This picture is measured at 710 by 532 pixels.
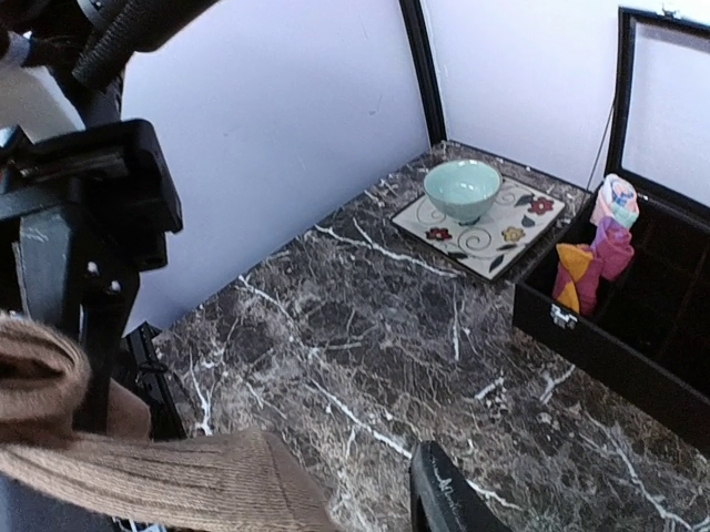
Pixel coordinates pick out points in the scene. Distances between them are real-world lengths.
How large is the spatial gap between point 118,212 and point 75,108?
0.170 ft

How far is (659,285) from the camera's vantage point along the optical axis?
34.6 cm

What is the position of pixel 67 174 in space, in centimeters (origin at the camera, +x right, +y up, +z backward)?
(-8.1, 2.7, -8.8)

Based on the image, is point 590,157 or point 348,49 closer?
point 590,157

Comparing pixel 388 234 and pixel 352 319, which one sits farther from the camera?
pixel 388 234

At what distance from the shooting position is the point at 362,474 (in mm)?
351

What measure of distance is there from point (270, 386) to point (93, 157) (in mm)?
414

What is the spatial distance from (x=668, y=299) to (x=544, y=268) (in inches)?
6.51

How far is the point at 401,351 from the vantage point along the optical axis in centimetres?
44.8

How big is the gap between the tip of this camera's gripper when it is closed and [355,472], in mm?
307

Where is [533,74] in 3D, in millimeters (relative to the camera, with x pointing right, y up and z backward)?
(310, 315, -518)

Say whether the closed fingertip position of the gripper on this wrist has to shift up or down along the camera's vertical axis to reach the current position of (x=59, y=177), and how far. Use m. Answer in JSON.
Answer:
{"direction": "up", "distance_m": 0.078}

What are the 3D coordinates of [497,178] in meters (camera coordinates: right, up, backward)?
(0.226, 0.129, -0.521)

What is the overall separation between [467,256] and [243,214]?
38.1cm

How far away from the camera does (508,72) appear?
0.56 meters

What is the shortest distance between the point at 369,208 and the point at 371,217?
2.8 centimetres

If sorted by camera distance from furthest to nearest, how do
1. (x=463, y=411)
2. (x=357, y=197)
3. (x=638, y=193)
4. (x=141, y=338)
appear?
(x=357, y=197) > (x=141, y=338) > (x=638, y=193) > (x=463, y=411)

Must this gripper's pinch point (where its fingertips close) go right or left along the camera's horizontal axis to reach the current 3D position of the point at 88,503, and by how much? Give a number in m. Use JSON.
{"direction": "left", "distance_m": 0.054}

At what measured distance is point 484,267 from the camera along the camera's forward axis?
1.594 feet

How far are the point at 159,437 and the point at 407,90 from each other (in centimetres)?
76.2

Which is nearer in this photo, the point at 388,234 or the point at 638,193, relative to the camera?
the point at 638,193

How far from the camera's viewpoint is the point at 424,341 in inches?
17.65

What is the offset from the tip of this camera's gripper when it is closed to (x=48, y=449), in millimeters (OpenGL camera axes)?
(-66, 12, 34)

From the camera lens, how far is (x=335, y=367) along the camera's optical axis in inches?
18.01

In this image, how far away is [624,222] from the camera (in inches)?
15.32

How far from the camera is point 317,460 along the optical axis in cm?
37.5

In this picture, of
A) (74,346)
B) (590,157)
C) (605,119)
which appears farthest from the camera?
(590,157)
